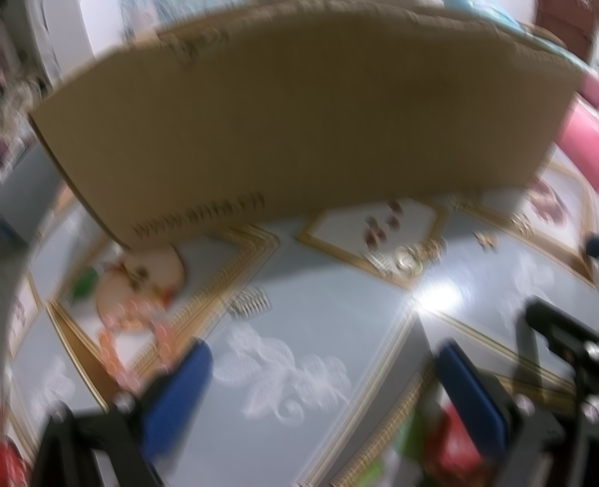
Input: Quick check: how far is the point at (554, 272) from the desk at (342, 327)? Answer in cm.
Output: Roughly 14.3 cm.
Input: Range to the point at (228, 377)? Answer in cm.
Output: Roughly 10.7 cm.
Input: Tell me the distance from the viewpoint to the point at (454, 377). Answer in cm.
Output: Roughly 8.1 cm.
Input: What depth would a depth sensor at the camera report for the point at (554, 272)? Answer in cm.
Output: Roughly 11.7 cm.
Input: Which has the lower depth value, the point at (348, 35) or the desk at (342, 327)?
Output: The point at (348, 35).
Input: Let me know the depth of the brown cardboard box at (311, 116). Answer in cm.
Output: Roughly 10.5 cm.
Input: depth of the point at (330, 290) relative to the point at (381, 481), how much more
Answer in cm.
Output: Roughly 5.4 cm.
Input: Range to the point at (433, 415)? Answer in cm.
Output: Roughly 8.7 cm.
